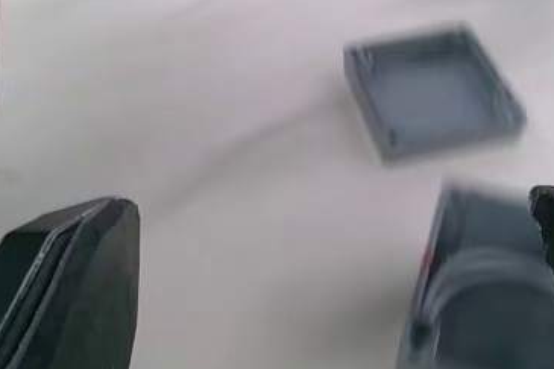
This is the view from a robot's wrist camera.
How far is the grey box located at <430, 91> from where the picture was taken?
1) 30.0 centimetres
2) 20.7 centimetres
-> 1)
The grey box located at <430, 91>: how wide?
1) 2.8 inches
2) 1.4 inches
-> 1)
